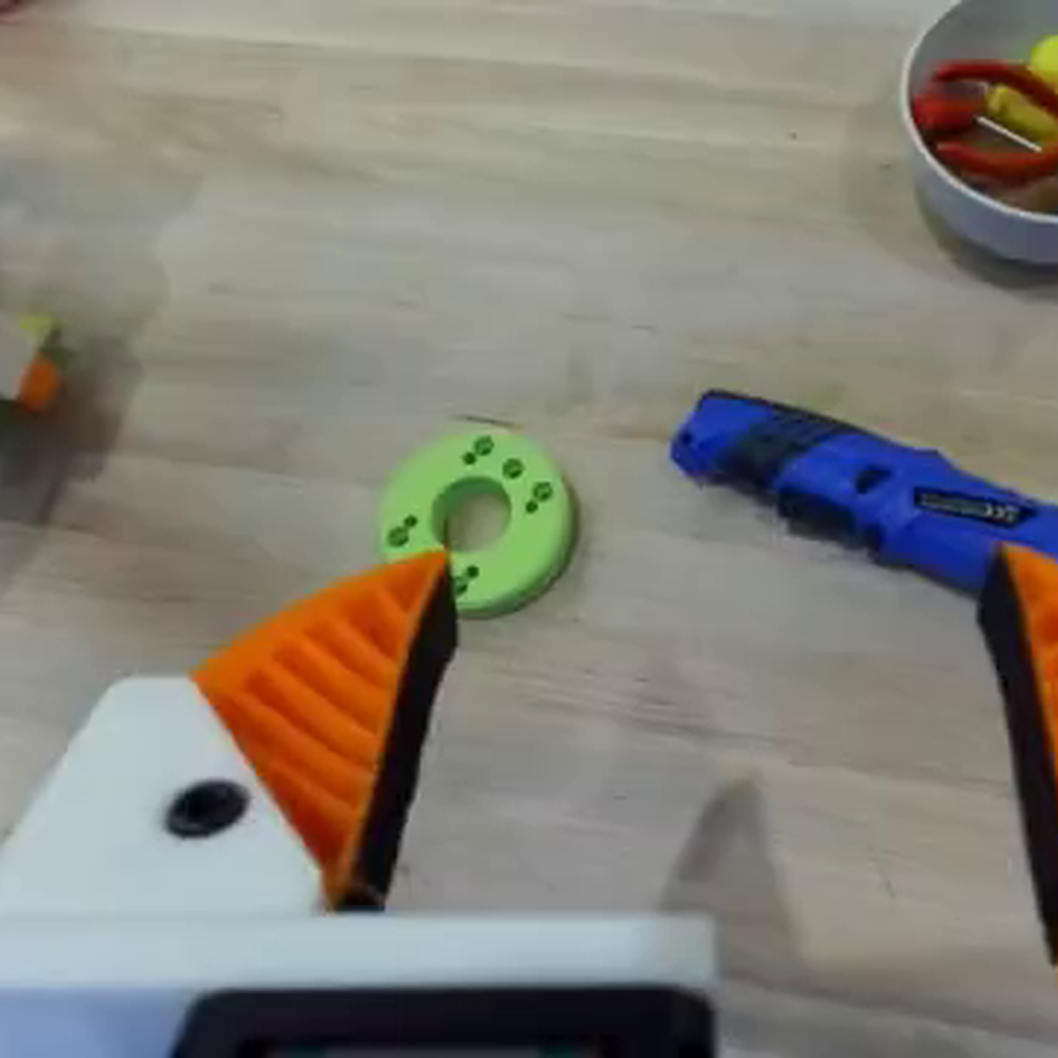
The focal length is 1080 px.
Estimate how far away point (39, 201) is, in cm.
61.8
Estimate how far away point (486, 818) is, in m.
0.461
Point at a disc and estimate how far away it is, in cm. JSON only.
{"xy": [477, 521], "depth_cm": 51.2}
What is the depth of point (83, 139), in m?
0.635
